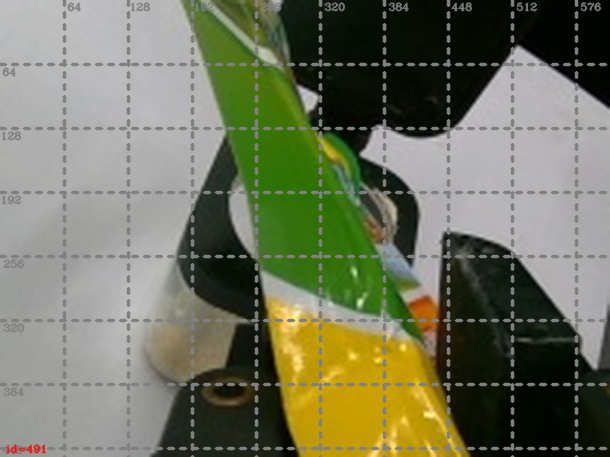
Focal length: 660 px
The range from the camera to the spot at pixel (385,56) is 228 millimetres.
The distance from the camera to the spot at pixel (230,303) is 197 millimetres.
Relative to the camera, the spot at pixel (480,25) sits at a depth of 213 millimetres.
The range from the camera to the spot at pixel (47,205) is 279 millimetres.
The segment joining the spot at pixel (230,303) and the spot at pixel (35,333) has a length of 95 millimetres.
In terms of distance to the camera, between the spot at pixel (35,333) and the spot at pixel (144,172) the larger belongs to the spot at pixel (144,172).
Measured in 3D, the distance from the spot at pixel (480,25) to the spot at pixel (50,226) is 182 millimetres.
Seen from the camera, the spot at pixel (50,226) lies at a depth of 274 millimetres.
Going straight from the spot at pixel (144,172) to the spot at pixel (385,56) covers 132 millimetres.
